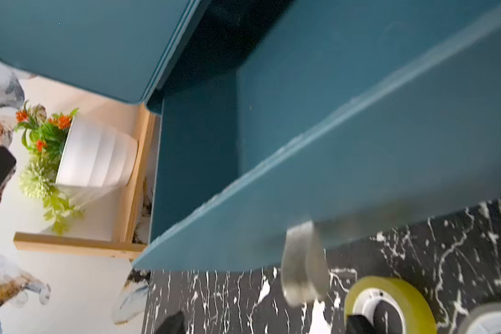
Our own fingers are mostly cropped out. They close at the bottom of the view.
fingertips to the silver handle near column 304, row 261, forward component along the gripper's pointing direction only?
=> 0.9 cm.
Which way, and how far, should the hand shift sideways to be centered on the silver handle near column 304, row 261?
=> Right 1.1 cm.
